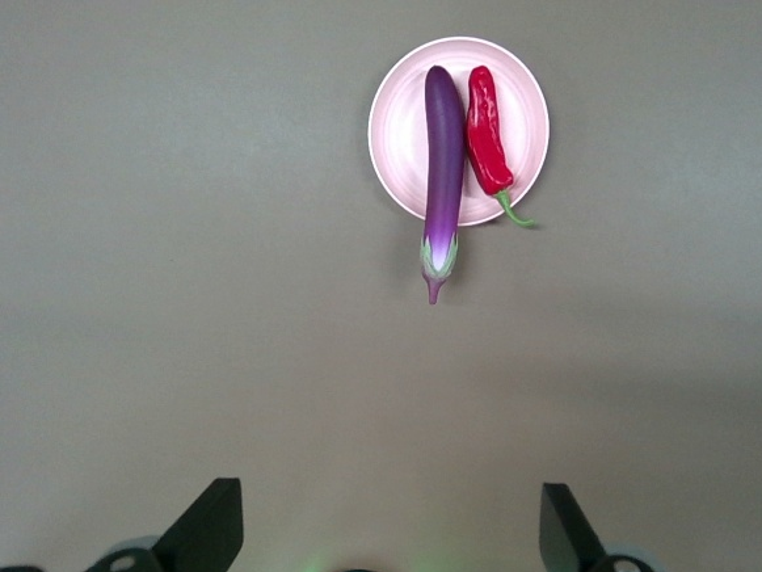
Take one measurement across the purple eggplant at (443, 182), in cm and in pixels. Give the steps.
Actual size ~ 22.5 cm
Edge pixels: (441, 285), (446, 71)
Apparent size = sqrt((446 - 441)**2 + (285 - 71)**2) = 214 px
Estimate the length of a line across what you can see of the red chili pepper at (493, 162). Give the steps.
Actual size ~ 15.7 cm
Edge pixels: (469, 77), (510, 218)
Apparent size = sqrt((510 - 469)**2 + (218 - 77)**2) = 147 px
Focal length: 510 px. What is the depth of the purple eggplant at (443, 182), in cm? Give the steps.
Depth = focal length * actual size / apparent size = 510 * 22.5 / 214 = 53.6 cm
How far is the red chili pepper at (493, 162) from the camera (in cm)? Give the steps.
Depth = focal length * actual size / apparent size = 510 * 15.7 / 147 = 54.5 cm
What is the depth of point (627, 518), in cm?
67.3
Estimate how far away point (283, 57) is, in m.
0.573
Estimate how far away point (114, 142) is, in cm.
60.1
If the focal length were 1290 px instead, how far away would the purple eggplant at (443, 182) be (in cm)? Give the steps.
Depth = focal length * actual size / apparent size = 1290 * 22.5 / 214 = 135.6 cm
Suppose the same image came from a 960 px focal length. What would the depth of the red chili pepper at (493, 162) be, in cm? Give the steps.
Depth = focal length * actual size / apparent size = 960 * 15.7 / 147 = 102.5 cm
